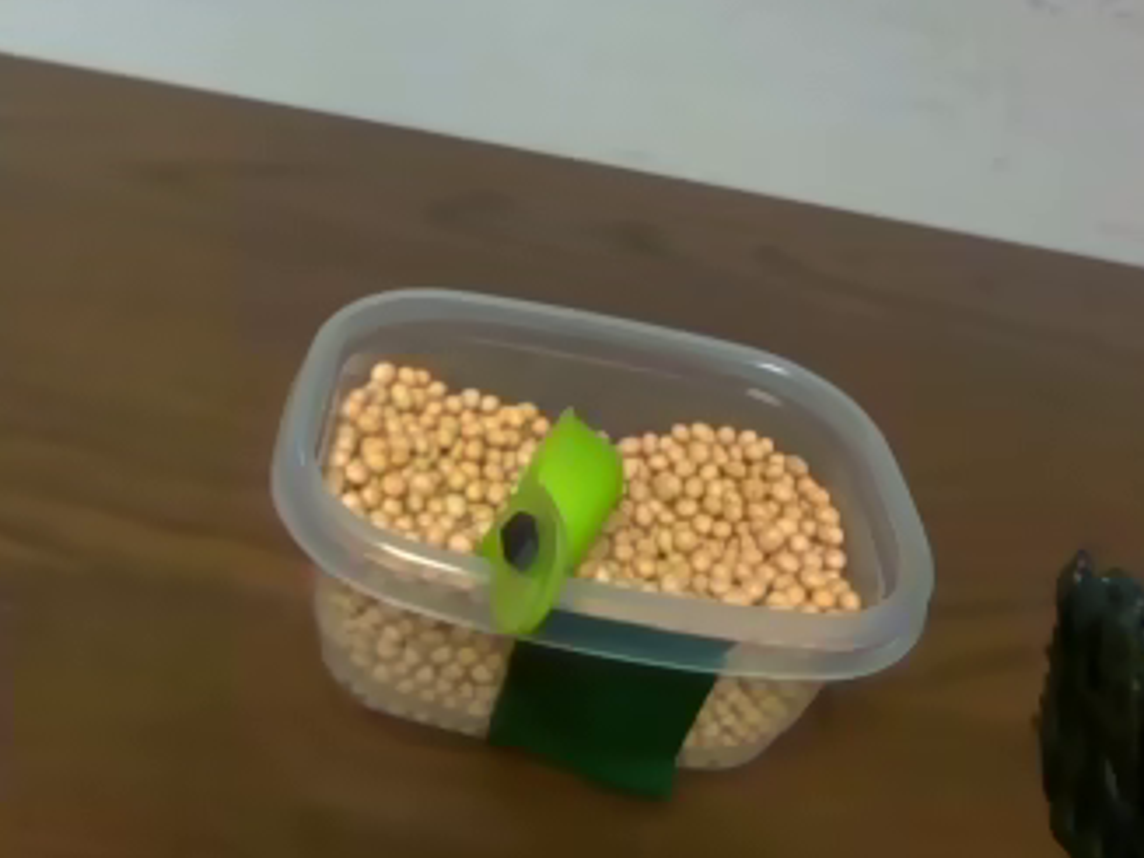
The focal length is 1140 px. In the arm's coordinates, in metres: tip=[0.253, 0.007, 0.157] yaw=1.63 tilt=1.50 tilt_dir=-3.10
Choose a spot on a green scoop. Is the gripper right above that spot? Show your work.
Green scoop: at (547, 541)
Going straight down, the gripper lands: below the image
Error right in the image: about 0.027 m
Error up in the image: about 0.097 m
Image right, in the arm's axes = (cos(yaw), sin(yaw)) = (cos(1.63), sin(1.63)) = (-0.059, 0.998)
Image up, in the arm's axes = (-sin(yaw), cos(yaw)) = (-0.998, -0.059)
Move = error right * image right + error up * image up = 0.027 * (-0.059, 0.998) + 0.097 * (-0.998, -0.059) = (-0.098, 0.021) m
Goal = tip + move = (0.253, 0.007) + (-0.098, 0.021) = (0.155, 0.028) m
Distance to move = sqrt((-0.098)^2 + 0.021^2) = 0.100 m
Lined up (within 0.02 m)? 0.100 >= 0.02, so no
